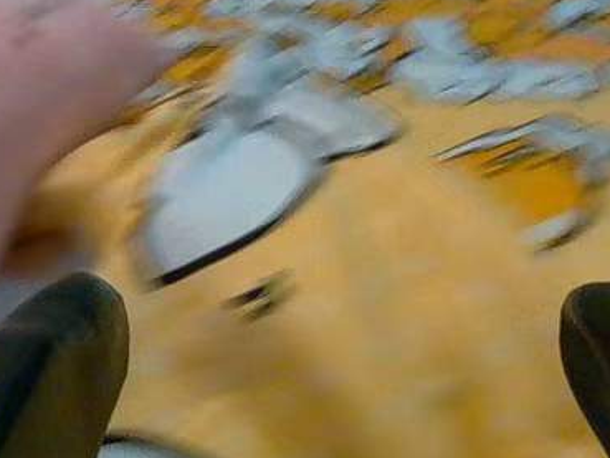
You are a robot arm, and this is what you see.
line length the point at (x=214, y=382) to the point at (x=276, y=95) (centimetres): 16.4
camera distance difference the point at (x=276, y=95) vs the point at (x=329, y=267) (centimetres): 9.0
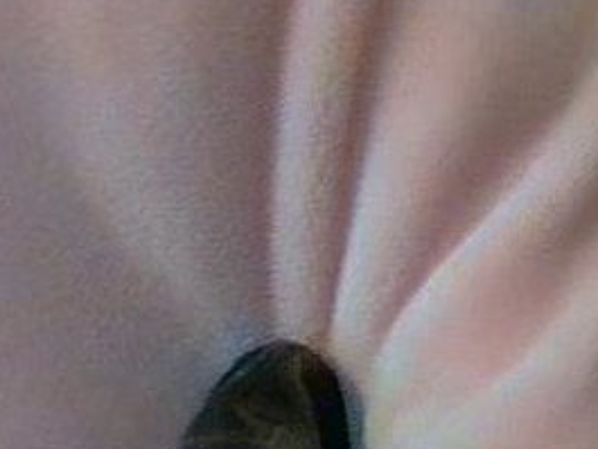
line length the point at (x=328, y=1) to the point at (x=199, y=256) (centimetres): 2.9
